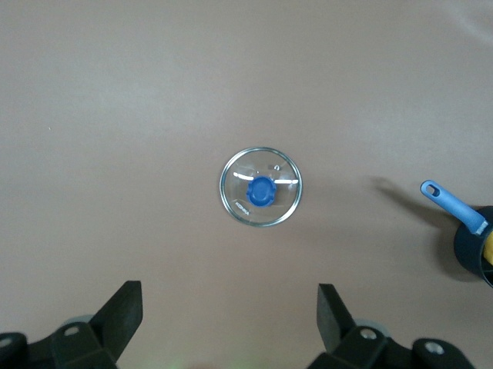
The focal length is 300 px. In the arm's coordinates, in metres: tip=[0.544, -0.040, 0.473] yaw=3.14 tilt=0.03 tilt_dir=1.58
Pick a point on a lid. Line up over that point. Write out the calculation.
Lid: pixel (260, 184)
Spot straight below the gripper: (244, 191)
Error right in the image ≈ 0.034 m
Error up in the image ≈ 0.019 m
Image right, in the arm's axes = (cos(yaw), sin(yaw)) = (cos(3.14), sin(3.14)) = (-1.000, 0.002)
Image up, in the arm's axes = (-sin(yaw), cos(yaw)) = (-0.002, -1.000)
Move = error right × image right + error up × image up = 0.034 × (-1.000, 0.002) + 0.019 × (-0.002, -1.000) = (-0.034, -0.019) m
New position = tip + move = (0.544, -0.040) + (-0.034, -0.019) = (0.510, -0.059) m
Length of the move = √((-0.034)² + (-0.019)²) = 0.039 m
Lined up before moving (within 0.02 m)? 0.039 ≥ 0.02, so no
